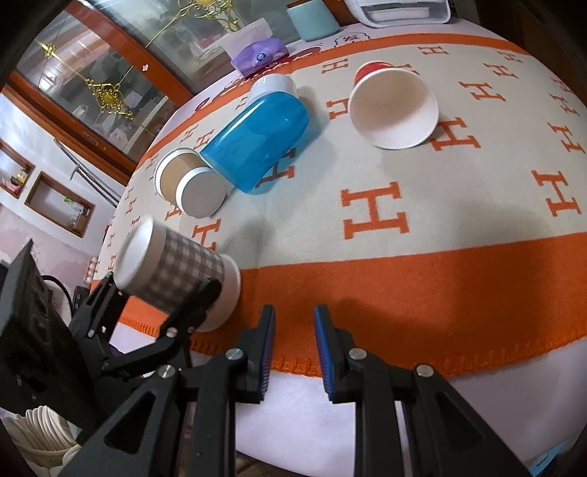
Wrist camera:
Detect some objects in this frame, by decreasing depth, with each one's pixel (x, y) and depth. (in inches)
1. white paper cup: [268, 83]; 8.3 in
2. white paper cup: [182, 177]; 7.9 in
3. blue plastic bottle: [244, 151]; 7.1 in
4. white paper cup: [391, 108]; 5.7 in

